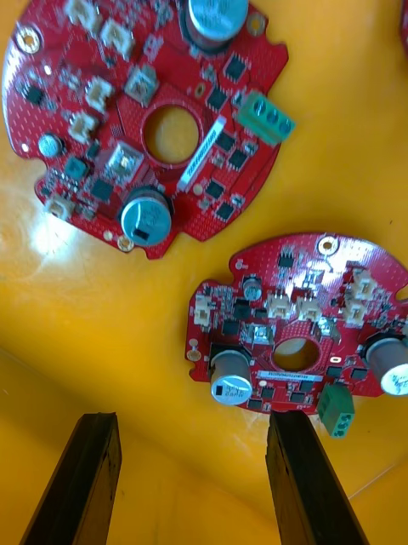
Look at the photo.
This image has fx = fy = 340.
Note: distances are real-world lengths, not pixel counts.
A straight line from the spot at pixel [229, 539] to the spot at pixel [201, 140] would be 6.9 inches long.
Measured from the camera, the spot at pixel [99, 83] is 4.0 inches away.
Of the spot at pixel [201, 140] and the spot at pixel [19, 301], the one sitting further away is the spot at pixel [19, 301].
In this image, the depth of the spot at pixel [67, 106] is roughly 4.2 inches.
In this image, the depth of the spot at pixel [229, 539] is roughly 6.1 inches.
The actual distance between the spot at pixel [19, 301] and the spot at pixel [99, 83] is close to 3.7 inches.
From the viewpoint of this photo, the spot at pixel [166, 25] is 3.9 inches away.
